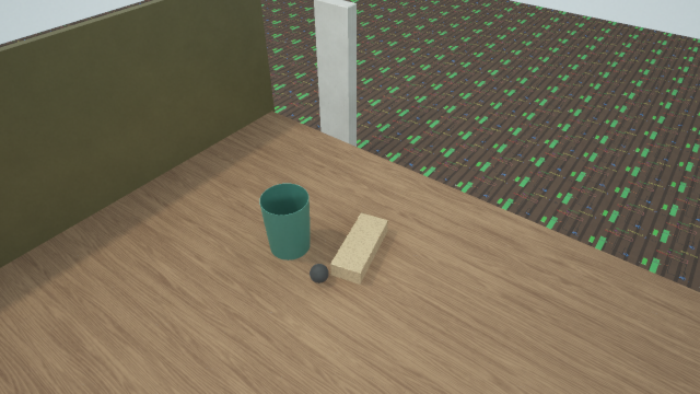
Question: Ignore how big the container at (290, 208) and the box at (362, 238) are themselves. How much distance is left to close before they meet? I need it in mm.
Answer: 80 mm

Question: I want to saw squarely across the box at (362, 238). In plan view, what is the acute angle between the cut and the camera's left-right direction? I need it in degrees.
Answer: 23 deg

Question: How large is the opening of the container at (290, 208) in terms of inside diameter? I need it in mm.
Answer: 106 mm

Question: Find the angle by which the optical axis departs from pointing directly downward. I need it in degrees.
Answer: 50 deg

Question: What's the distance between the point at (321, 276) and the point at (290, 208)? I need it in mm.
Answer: 196 mm

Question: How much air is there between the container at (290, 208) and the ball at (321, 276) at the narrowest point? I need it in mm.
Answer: 60 mm

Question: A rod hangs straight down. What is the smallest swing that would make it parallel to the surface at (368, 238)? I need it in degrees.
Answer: 90 deg

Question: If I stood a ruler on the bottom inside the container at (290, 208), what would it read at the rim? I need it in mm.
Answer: 144 mm

